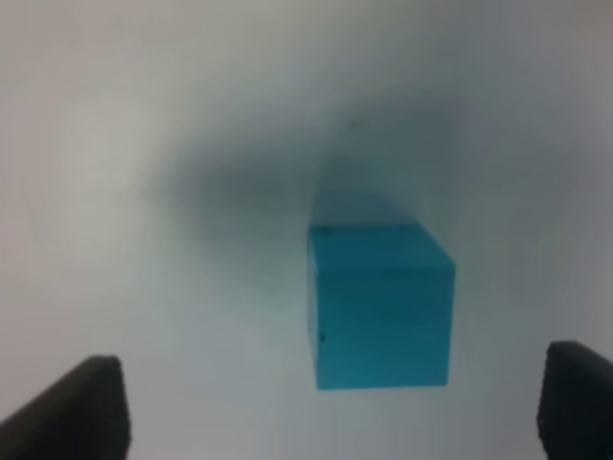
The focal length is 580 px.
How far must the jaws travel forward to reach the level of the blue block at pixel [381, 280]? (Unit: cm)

3.7 cm

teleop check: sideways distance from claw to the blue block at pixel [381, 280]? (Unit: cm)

right 1.6 cm

